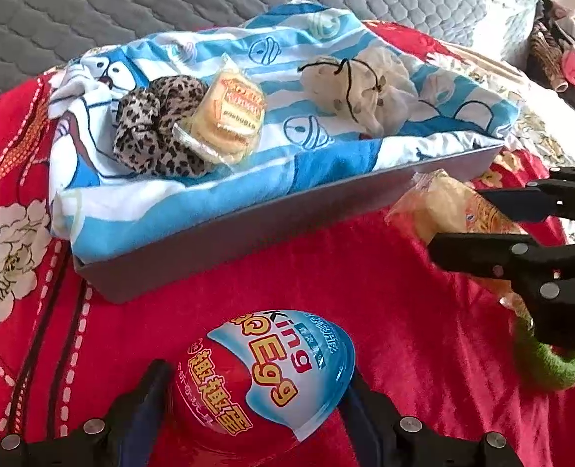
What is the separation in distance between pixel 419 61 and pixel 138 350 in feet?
1.07

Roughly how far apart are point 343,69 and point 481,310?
0.19m

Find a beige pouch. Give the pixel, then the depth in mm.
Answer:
[365, 88], 207 mm

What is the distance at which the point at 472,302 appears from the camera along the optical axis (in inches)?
5.98

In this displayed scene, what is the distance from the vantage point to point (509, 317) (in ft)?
0.49

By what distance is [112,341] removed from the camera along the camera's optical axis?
0.399 ft

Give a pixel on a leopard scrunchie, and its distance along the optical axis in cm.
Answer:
(156,128), 18.2 cm

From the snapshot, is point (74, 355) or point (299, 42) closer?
point (74, 355)

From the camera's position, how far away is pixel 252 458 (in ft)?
0.26

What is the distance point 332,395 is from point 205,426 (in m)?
0.04

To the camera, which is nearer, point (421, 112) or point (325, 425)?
point (325, 425)

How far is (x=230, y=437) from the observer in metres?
0.07

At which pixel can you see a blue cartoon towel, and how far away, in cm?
(310, 157), 13.8 cm

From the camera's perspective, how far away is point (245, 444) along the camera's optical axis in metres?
0.07

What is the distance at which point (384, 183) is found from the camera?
0.17m

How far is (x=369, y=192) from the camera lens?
0.17 m

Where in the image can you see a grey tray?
[260,227]

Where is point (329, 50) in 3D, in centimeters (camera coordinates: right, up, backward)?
(5.0, 20.5, -29.8)

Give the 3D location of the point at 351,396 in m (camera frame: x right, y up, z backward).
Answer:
(0.022, -0.052, -0.089)

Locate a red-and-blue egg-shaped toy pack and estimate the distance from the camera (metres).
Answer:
(265, 381), 0.079 metres

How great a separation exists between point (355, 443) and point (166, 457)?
0.08m

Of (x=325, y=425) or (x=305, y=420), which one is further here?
(x=325, y=425)
